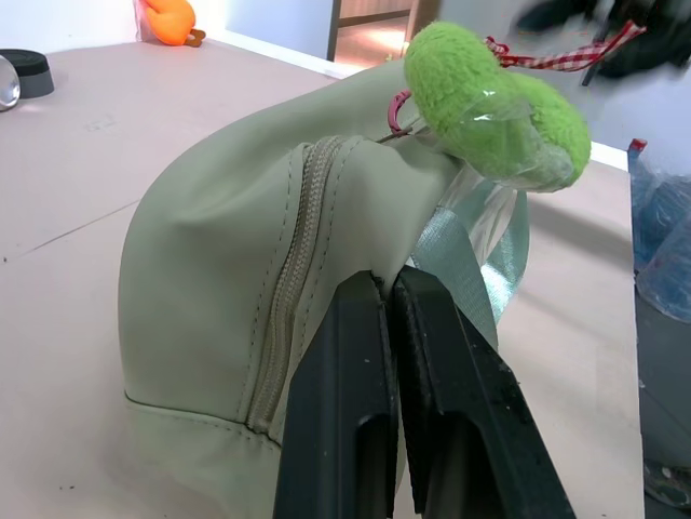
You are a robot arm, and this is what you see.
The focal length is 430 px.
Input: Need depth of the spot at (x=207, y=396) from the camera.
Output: I'd say 12.6 centimeters.
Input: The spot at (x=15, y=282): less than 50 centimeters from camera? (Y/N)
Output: Y
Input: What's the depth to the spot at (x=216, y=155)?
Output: Roughly 12.2 centimeters from the viewpoint.
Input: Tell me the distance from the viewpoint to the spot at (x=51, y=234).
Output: Around 28.9 centimeters.
